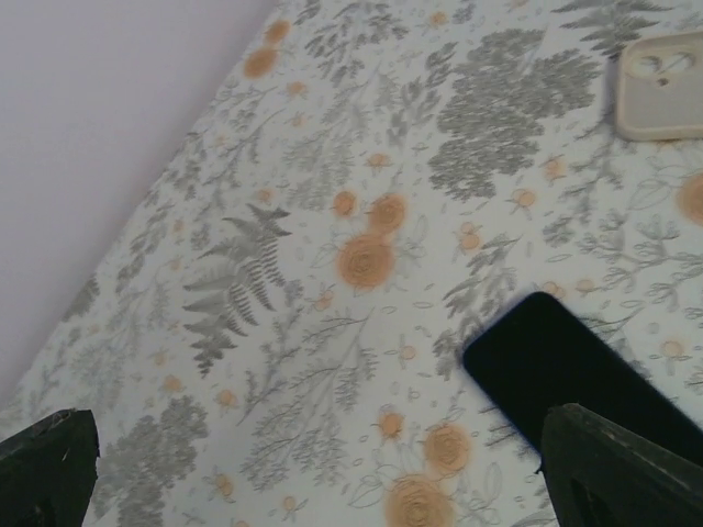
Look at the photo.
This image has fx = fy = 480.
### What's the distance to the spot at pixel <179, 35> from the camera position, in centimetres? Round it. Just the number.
45

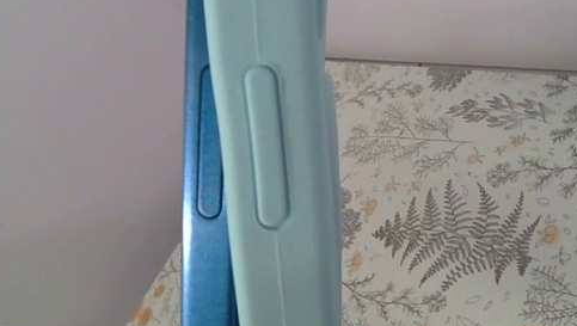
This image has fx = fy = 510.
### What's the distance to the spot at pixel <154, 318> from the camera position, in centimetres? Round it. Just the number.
67

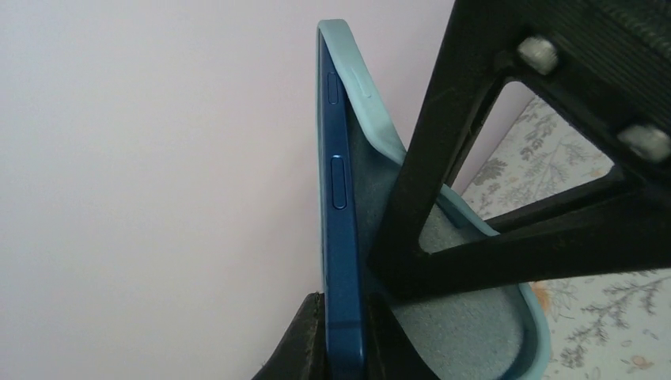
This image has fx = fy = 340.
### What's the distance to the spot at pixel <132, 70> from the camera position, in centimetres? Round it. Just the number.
29

